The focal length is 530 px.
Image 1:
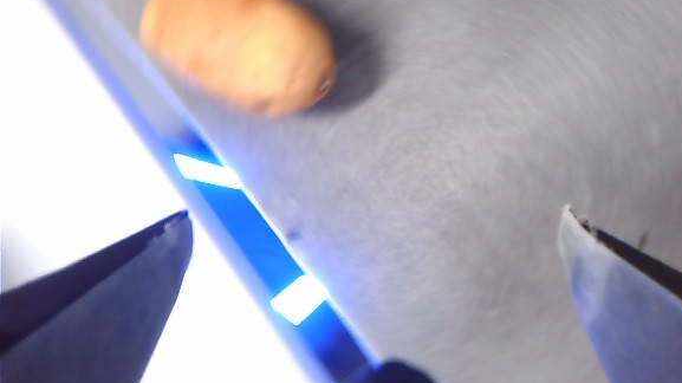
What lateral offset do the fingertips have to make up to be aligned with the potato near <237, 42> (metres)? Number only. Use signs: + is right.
-0.064
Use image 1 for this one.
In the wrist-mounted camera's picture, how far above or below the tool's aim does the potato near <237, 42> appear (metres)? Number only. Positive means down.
-0.022
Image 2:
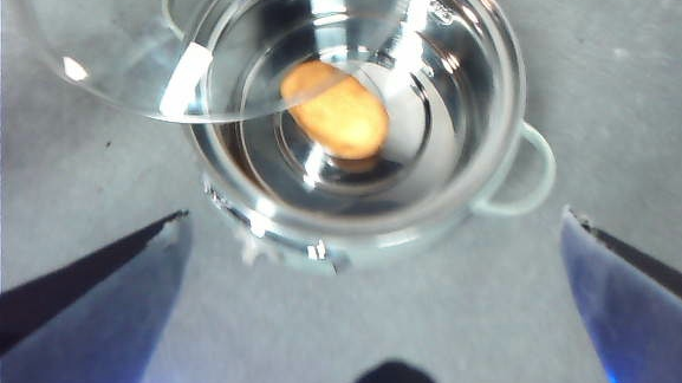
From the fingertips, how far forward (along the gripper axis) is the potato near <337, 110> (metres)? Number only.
0.250
